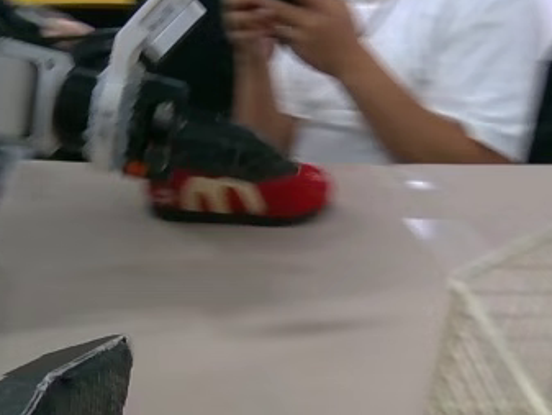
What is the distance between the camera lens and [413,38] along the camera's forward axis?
2.911 ft

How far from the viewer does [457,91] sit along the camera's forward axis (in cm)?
83.7

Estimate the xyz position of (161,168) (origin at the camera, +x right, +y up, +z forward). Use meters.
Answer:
(-0.074, 0.024, 0.427)

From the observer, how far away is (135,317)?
399mm

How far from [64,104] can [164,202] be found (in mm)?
119

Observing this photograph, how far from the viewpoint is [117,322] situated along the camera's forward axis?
393 mm

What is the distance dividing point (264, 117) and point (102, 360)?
763mm

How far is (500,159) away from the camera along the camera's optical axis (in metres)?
0.822

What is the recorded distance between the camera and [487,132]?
0.817 meters

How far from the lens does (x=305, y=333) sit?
0.388 m

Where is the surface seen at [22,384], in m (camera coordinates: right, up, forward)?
(-0.030, -0.021, 0.075)

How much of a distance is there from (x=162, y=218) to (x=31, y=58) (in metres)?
0.159

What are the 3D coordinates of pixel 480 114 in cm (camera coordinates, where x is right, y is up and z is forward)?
(26.2, 11.9, 82.2)

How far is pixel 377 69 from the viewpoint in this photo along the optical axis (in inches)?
32.15

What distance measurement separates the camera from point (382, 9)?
92.1cm

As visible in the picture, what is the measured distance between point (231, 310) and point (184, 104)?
0.134 m
